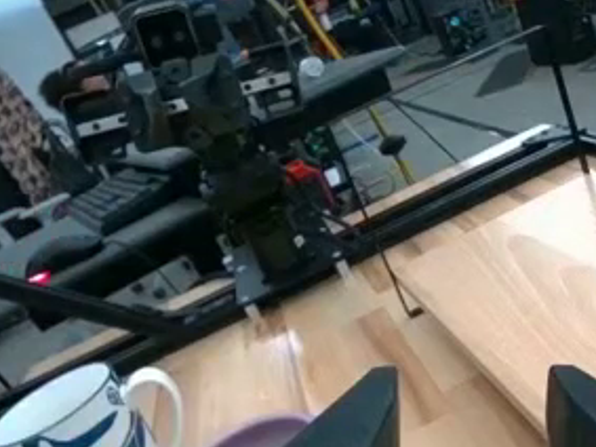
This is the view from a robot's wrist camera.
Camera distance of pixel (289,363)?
roughly 0.610 meters
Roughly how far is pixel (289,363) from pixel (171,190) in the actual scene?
roughly 0.605 meters
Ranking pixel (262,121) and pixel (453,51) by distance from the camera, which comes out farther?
pixel (453,51)
